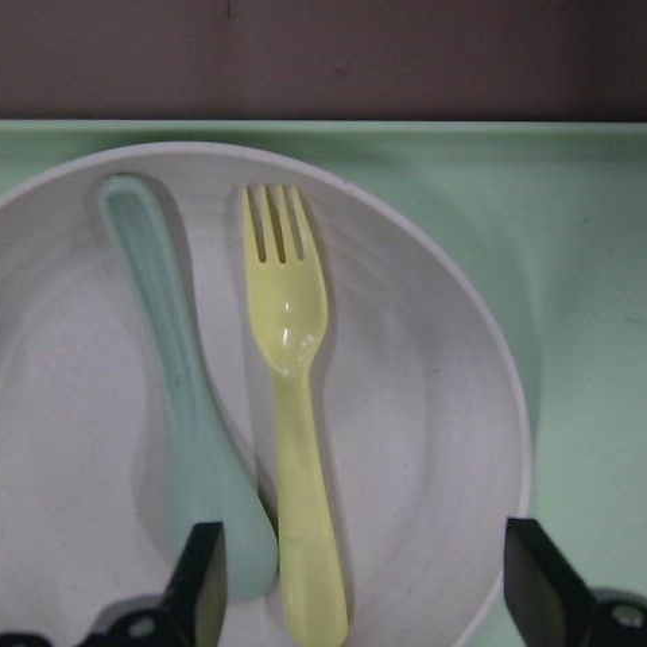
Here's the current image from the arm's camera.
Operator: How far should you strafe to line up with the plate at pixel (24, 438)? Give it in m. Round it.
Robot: 0.11m left
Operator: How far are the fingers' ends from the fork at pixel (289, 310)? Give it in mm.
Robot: 73mm
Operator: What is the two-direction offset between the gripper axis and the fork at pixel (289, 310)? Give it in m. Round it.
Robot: 0.02m left / 0.06m up
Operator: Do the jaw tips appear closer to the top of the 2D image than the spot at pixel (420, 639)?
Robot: yes
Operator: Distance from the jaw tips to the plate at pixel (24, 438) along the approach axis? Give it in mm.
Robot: 50mm
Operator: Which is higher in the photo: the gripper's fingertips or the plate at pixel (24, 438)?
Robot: the plate at pixel (24, 438)
